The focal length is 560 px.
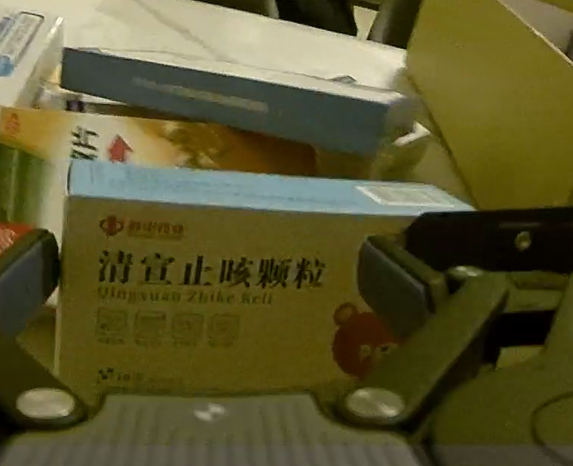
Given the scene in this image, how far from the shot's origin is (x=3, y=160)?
0.195 m

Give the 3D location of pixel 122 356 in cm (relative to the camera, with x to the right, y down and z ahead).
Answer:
(-4.3, 3.5, 14.5)

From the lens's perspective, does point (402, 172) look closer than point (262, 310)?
No

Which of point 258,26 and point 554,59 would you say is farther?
point 258,26

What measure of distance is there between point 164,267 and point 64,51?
0.594 feet

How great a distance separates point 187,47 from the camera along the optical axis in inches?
16.43

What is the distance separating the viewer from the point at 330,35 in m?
0.519

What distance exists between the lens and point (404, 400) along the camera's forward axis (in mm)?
69

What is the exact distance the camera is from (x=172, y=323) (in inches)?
5.79

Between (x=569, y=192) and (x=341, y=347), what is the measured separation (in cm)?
15.9

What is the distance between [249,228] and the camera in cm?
14.6

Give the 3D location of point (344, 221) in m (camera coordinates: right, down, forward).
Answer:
(0.016, -0.003, 0.156)

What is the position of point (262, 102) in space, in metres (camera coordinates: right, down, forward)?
(-0.010, -0.057, 0.240)

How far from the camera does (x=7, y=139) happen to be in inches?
7.82

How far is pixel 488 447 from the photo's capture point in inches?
2.33

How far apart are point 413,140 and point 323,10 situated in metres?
0.738

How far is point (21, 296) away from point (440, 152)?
0.337m

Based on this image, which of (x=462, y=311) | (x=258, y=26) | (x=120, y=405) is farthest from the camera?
(x=258, y=26)

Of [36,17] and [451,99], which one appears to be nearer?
[36,17]

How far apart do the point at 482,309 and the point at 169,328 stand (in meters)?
0.086

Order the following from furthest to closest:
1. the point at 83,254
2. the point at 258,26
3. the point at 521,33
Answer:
the point at 258,26 → the point at 521,33 → the point at 83,254

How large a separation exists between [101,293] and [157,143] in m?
0.106

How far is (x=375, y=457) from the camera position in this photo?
5.9cm
